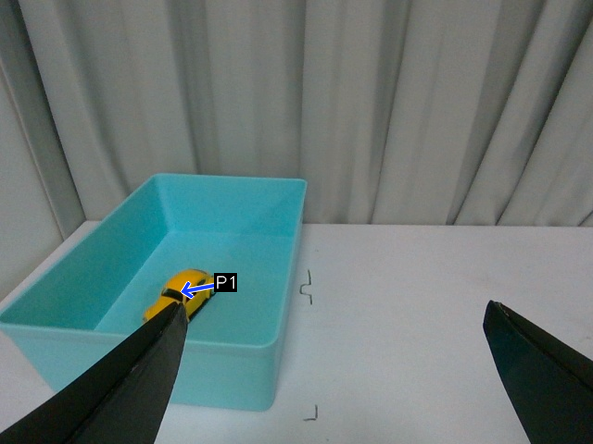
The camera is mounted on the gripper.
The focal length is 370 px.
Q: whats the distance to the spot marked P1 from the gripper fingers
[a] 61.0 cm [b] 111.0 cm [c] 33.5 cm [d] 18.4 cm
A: [c]
